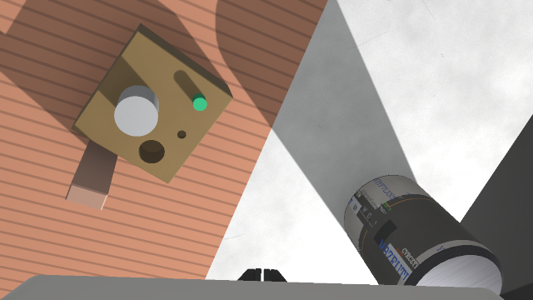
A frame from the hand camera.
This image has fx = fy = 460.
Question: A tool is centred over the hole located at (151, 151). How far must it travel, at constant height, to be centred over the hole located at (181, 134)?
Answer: ~0.023 m

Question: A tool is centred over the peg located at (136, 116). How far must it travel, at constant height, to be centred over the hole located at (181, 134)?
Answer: ~0.033 m

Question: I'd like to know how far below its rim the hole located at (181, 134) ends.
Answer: ~0.004 m

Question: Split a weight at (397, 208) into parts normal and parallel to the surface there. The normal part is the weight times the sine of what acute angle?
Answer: ~0 deg

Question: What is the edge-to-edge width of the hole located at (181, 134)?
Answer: ~0.006 m

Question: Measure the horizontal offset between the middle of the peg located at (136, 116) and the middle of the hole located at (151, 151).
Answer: ~0.033 m

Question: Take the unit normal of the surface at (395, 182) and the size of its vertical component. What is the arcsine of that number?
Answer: ~0 deg

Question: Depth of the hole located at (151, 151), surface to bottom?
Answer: ~0.019 m

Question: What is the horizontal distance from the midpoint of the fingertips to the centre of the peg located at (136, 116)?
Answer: ~0.051 m

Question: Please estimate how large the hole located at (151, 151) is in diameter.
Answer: ~0.017 m

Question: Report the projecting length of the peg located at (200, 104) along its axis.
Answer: ~0.010 m

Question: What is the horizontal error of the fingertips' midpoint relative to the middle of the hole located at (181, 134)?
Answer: ~0.024 m

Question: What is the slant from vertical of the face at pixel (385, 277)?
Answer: ~0 deg

